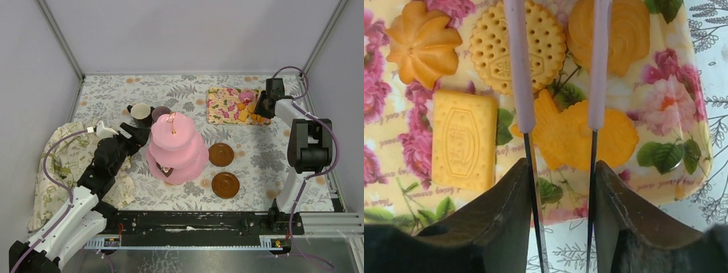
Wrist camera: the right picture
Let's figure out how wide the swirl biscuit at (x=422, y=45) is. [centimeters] about 3.4 centimeters
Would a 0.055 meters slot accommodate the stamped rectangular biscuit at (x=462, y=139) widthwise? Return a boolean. true
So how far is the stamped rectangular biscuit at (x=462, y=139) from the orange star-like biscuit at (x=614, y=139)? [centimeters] about 8.2 centimeters
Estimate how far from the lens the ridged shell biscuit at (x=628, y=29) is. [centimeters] about 15.9 centimeters
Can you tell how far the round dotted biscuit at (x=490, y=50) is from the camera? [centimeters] about 17.2 centimeters
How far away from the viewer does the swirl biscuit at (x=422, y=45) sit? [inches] about 6.9 inches
